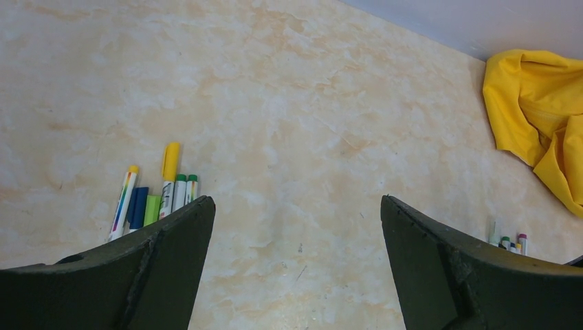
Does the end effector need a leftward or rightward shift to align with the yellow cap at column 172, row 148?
left
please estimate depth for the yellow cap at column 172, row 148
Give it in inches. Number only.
12.0
